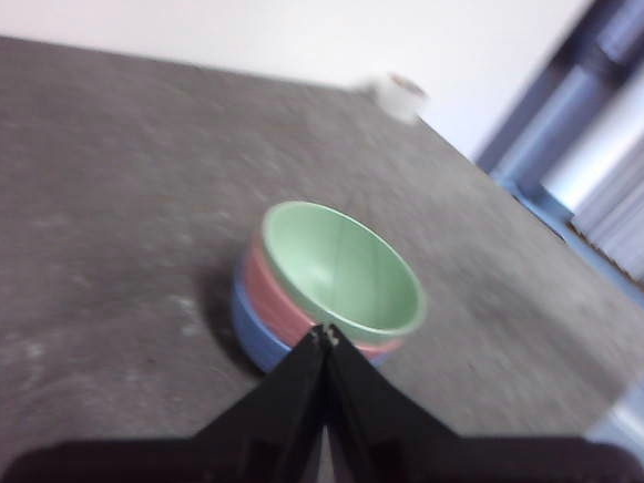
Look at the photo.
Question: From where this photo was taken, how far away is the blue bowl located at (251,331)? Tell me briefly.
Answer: I'd estimate 14.6 inches.

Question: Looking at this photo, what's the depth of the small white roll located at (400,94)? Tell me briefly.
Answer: 41.9 inches from the camera.

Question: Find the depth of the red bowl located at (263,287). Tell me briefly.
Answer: Approximately 14.3 inches.

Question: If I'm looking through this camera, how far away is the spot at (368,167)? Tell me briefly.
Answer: Roughly 33.0 inches.

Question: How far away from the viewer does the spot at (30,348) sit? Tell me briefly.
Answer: Approximately 14.1 inches.

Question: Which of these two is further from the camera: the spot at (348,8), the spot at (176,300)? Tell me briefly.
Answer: Probably the spot at (348,8).

